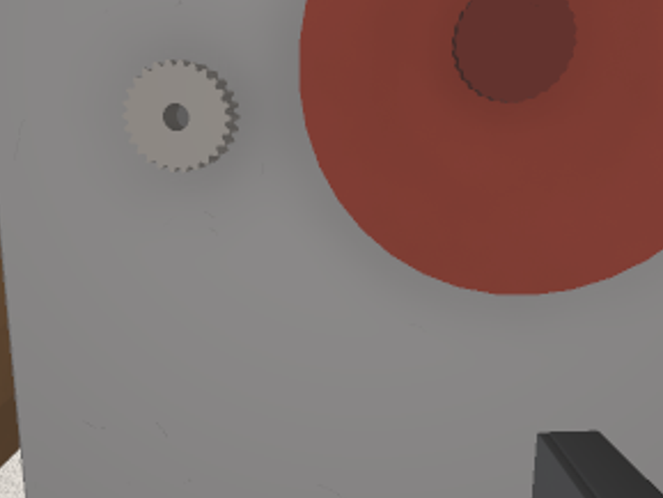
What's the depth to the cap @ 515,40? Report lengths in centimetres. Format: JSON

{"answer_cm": 27.7}

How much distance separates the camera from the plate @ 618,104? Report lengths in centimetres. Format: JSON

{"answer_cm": 29.1}

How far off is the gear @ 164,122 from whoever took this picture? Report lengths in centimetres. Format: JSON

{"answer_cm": 28.3}

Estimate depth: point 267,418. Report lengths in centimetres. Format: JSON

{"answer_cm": 33.3}

